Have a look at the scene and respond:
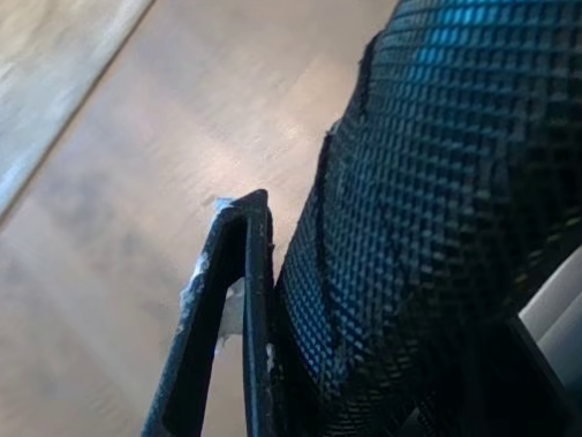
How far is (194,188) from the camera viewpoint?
1545 mm

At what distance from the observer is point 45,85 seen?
5.941ft

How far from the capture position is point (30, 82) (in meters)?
1.840

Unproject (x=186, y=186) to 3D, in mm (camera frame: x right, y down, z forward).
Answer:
(-219, -66, 1555)

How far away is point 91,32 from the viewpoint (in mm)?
1773

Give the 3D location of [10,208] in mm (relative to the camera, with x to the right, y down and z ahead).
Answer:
(-676, -24, 1783)

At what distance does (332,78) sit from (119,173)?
52.9cm

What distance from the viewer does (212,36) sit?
1597 mm

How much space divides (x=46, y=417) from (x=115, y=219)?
1.516 ft

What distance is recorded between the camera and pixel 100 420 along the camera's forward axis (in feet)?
5.042

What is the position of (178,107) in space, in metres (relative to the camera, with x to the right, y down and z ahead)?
(-0.243, -0.236, 1.605)

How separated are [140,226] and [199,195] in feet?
0.523

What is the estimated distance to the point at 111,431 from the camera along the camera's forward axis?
1519mm

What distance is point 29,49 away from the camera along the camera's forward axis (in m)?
1.864

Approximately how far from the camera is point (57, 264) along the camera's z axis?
5.512ft
